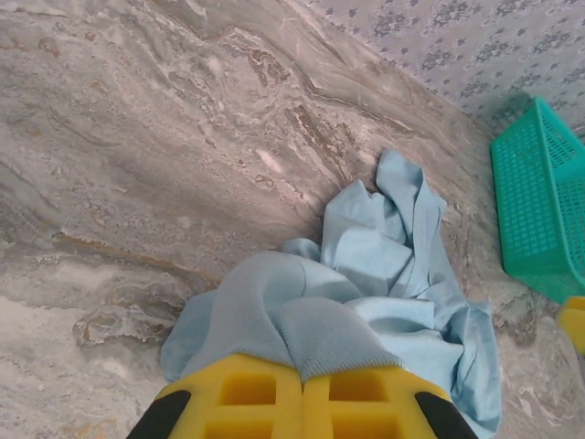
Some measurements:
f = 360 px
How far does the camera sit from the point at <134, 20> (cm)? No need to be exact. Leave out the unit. 32
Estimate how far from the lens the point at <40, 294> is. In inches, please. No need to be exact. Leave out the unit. 9
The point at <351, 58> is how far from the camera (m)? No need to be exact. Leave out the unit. 0.51
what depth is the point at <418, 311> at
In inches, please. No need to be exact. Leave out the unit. 14
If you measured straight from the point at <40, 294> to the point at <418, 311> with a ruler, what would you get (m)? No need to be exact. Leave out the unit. 0.32
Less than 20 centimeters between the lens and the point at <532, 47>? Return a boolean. false
